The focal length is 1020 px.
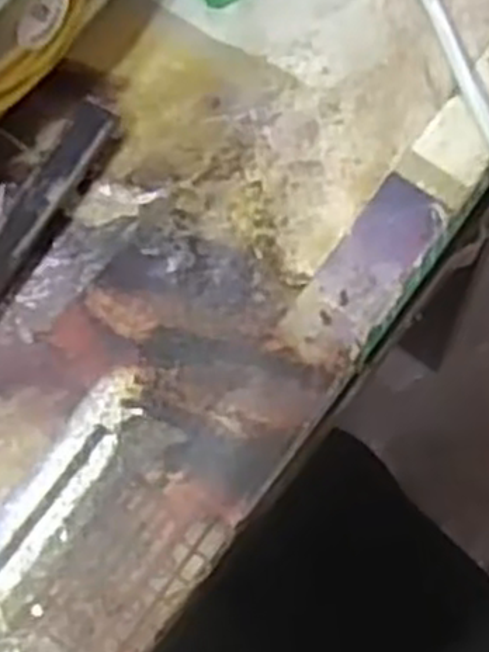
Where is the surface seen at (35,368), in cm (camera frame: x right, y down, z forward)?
(-5.5, 1.2, 27.8)

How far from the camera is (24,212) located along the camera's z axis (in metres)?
0.282

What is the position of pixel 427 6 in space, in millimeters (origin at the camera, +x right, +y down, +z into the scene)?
(51, -89, 288)

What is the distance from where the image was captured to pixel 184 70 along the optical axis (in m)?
0.300

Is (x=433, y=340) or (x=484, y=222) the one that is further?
(x=433, y=340)

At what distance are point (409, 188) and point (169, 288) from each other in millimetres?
71

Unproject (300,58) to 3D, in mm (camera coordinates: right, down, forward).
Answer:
(16, -74, 291)

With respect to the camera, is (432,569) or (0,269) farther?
(432,569)

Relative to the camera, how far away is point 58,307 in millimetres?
282

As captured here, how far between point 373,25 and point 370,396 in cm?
77.4

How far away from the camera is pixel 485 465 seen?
99.9 centimetres

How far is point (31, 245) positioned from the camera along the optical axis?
0.927 ft

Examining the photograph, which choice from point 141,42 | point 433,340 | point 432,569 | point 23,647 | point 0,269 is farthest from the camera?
point 433,340

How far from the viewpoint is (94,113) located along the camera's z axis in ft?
0.952

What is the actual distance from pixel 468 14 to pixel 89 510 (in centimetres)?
17.1

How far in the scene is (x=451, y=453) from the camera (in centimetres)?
101.4

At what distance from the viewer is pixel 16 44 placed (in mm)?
271

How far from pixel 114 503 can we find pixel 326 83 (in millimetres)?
128

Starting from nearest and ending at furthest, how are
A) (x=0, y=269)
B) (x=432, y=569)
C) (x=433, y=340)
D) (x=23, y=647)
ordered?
(x=23, y=647), (x=0, y=269), (x=432, y=569), (x=433, y=340)

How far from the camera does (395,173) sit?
279mm

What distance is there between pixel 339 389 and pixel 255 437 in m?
0.026

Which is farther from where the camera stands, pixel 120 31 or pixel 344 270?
pixel 120 31
